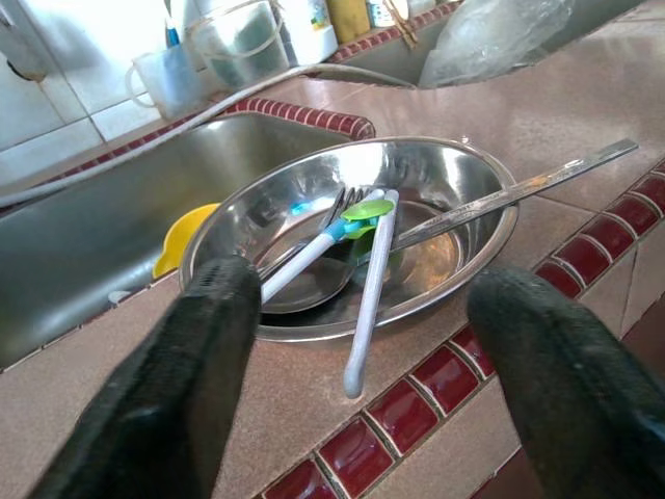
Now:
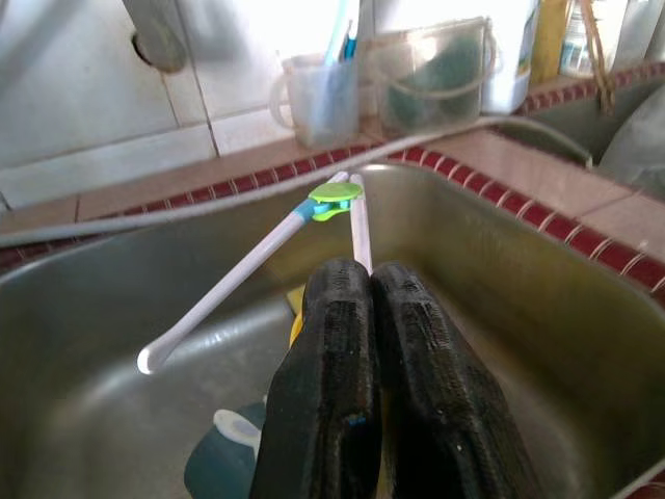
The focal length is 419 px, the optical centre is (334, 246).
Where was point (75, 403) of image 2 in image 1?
[24, 335]
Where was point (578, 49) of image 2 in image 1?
[378, 5]
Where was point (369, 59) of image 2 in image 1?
[193, 42]
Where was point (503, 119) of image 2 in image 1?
[312, 66]
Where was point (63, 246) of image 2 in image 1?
out of view
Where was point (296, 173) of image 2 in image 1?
[158, 135]
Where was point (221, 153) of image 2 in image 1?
[107, 139]
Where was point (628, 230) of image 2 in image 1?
[351, 106]
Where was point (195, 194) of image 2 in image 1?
[83, 166]
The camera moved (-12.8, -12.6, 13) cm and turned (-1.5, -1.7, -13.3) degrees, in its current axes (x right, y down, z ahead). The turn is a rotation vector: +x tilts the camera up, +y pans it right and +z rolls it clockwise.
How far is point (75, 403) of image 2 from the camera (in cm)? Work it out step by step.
In image 1: (24, 335)
Lens distortion: small
Corrected for the turn = (24, 335) rotated by (1.5, 1.7, 13.3) degrees = (33, 252)
Parallax in y = 252 - 403 = -151 px
Pixels from centre = 252 - 246 = 6 px
Depth = (focal length · move down - pixels from centre · move ahead) / parallax = (419 · (-12.6) - 6 · 13) / (-151) = (-5279.4 - 78) / (-151) = -5357.4 / (-151) = 35.5 cm
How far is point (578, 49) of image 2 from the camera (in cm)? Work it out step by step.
In image 1: (378, 5)
Lens distortion: small
Corrected for the turn = (378, 5) rotated by (1.5, 1.7, 13.3) degrees = (448, 7)
Parallax in x = 448 - 578 = -130 px
Pixels from centre = 448 - 334 = 114 px
Depth = (focal length · move right - pixels from centre · move ahead) / parallax = (419 · (-12.8) - 114 · 13) / (-130) = (-5363.2 - 1482) / (-130) = -6845.2 / (-130) = 52.7 cm
